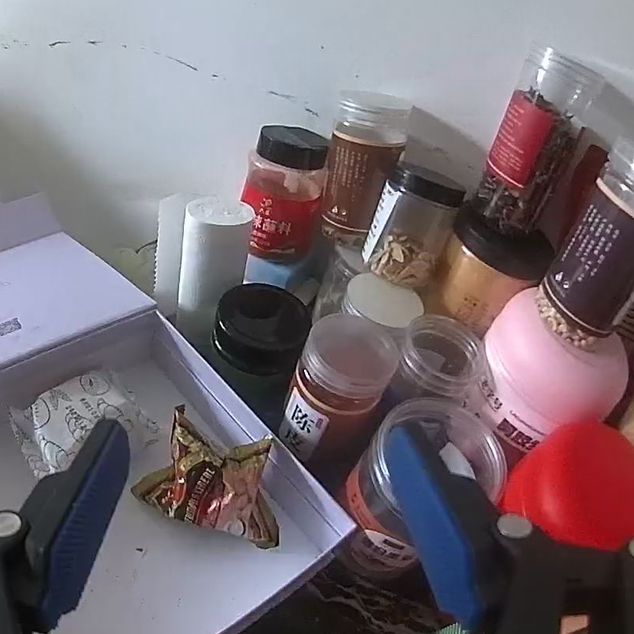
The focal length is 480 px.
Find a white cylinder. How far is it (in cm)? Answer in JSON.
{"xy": [214, 233], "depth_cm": 36.7}
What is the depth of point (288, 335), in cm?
36.2
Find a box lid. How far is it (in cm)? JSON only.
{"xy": [0, 286], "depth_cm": 39.7}
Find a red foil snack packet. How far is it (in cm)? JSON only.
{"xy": [210, 489], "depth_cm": 28.1}
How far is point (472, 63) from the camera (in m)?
0.34
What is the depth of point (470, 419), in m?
0.27
